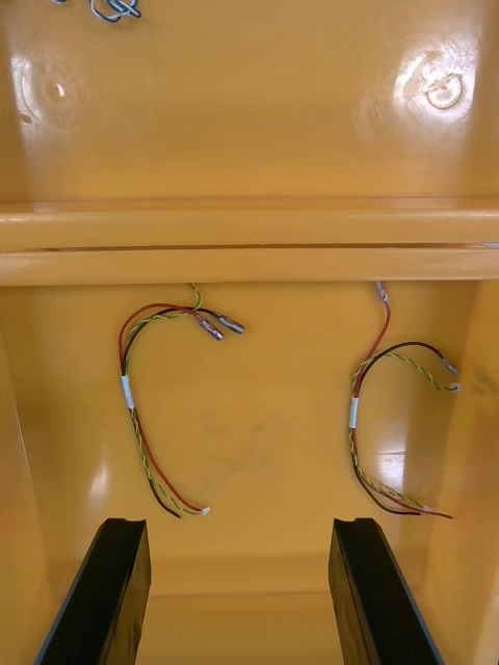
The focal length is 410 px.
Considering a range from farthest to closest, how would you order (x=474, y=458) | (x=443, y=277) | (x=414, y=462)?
(x=414, y=462) > (x=474, y=458) > (x=443, y=277)

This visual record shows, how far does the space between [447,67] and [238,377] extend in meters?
0.213

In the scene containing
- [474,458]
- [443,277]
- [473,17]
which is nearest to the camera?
[443,277]

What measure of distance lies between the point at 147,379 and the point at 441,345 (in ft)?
0.641

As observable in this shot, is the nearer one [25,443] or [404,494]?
[25,443]

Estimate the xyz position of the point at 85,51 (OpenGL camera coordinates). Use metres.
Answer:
(-0.080, 0.145, -0.210)

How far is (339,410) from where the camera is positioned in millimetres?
282

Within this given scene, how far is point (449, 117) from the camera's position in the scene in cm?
22.7

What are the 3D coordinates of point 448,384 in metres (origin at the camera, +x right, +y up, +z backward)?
(0.143, -0.036, -0.280)

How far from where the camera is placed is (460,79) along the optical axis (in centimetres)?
22.1

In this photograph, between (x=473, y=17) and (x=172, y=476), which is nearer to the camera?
(x=473, y=17)

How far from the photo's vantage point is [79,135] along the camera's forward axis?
0.222 meters

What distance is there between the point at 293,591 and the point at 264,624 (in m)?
0.035

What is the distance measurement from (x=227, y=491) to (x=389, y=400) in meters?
0.133

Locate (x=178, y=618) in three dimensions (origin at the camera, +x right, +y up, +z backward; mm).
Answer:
(-48, -222, -315)

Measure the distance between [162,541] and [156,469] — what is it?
6.7cm

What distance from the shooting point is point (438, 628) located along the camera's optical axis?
31.2cm

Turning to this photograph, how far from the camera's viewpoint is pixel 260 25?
8.23 inches

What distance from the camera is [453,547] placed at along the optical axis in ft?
0.965

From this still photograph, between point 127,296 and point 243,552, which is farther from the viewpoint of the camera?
point 243,552

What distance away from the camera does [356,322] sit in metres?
0.263

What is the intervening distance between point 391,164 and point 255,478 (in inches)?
8.85

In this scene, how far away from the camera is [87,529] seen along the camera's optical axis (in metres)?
0.306
